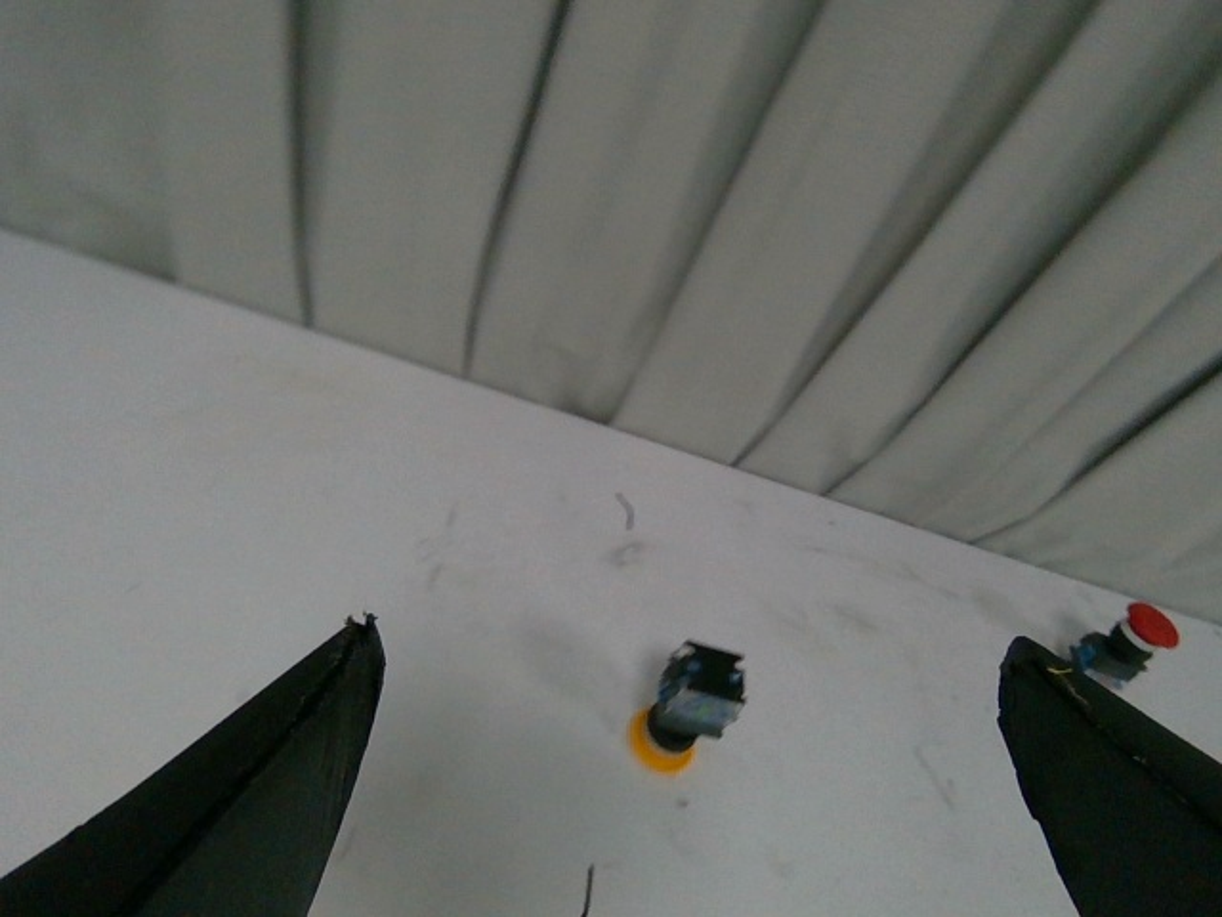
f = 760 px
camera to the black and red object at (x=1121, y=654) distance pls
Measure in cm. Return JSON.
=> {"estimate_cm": 54.7}
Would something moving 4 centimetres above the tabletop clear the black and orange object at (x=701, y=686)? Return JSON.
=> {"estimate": false}
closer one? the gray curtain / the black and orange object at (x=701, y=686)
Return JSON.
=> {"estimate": "black and orange object"}
